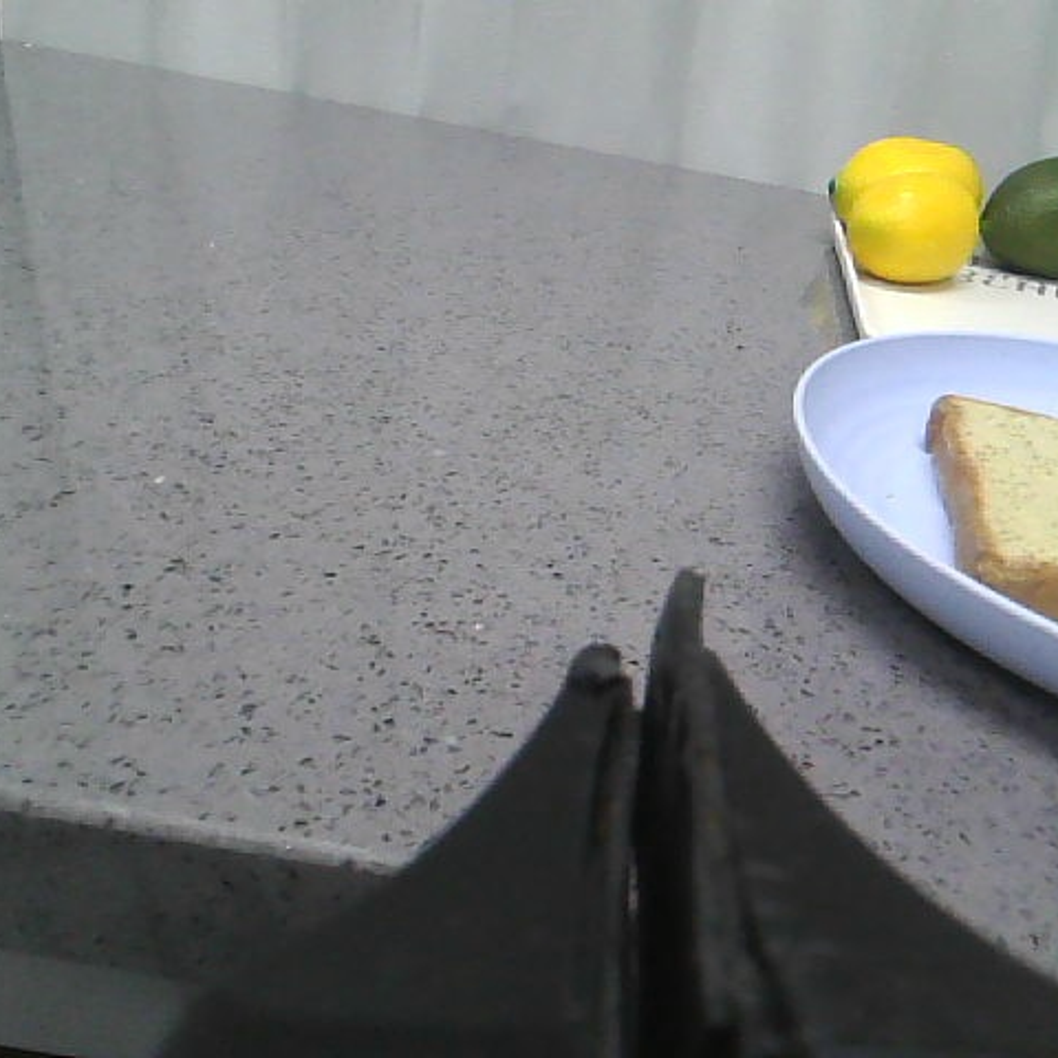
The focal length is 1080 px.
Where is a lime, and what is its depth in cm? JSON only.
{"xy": [1056, 219], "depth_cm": 59.1}
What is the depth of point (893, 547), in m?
0.257
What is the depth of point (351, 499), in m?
0.289
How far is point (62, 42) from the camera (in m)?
0.750
